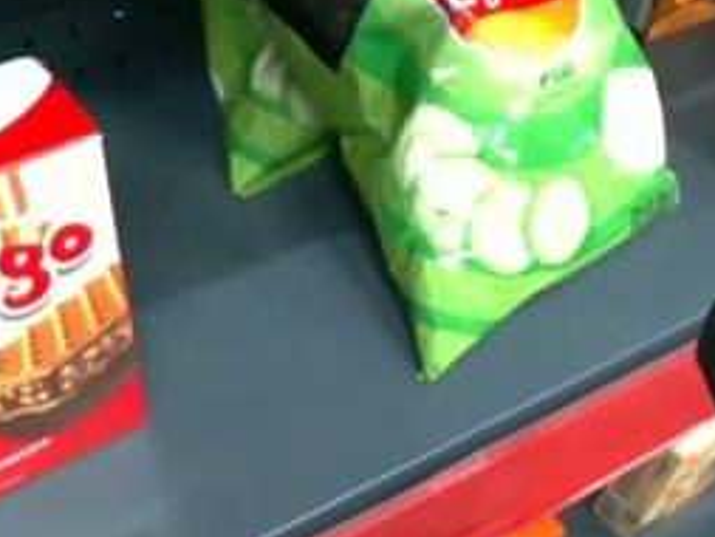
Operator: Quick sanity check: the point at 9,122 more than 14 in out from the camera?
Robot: no
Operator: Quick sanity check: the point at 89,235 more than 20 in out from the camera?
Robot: no
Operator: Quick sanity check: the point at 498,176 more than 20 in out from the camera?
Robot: no
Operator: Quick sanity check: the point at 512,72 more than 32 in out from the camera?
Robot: no
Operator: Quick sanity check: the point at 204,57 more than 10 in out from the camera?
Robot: yes
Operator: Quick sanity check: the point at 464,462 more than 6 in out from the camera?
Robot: yes
